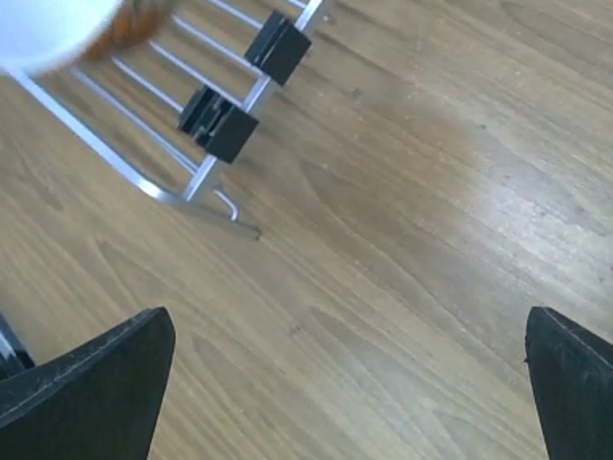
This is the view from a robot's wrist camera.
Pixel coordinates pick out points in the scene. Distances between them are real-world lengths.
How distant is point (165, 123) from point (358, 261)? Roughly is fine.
198 mm
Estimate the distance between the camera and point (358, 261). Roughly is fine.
378 mm
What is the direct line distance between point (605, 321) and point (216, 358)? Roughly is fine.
242 mm
